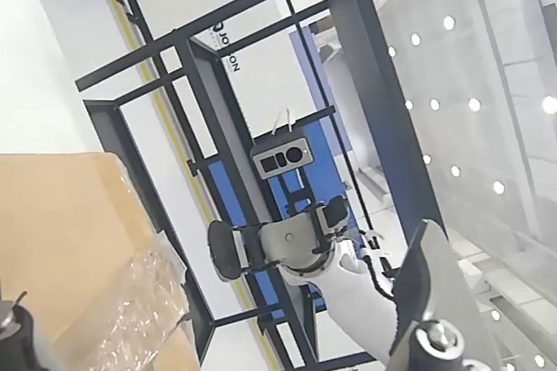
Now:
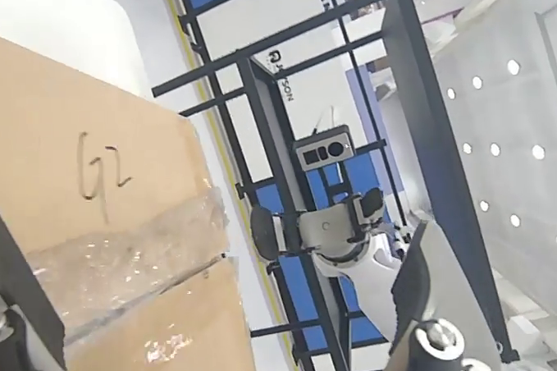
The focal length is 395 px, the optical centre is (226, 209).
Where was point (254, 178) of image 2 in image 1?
[205, 154]
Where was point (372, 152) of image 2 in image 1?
[321, 119]
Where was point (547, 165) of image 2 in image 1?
[483, 116]
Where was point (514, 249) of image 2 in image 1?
[455, 198]
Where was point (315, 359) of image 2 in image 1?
[280, 325]
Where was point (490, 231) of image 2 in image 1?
[433, 184]
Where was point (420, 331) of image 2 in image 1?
on the gripper
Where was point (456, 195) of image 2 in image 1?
[413, 173]
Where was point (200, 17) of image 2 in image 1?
out of view
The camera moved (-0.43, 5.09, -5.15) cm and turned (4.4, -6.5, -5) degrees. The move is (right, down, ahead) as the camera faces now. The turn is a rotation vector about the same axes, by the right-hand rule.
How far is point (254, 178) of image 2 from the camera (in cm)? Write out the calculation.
Same point in image 1: (205, 154)
Lens distortion: small
With the camera's turn undone = (205, 154) rotated by (-4.4, 6.5, 5) degrees = (253, 185)
Parallax in y = 185 - 178 = 7 px, too small to triangulate
Depth by eye ≈ 321.1 cm
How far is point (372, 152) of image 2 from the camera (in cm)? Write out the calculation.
Same point in image 1: (321, 119)
Lens distortion: small
With the camera's turn undone = (321, 119) rotated by (-4.4, 6.5, 5) degrees = (375, 159)
Parallax in y = 159 - 152 = 7 px, too small to triangulate
Depth by eye ≈ 284.3 cm
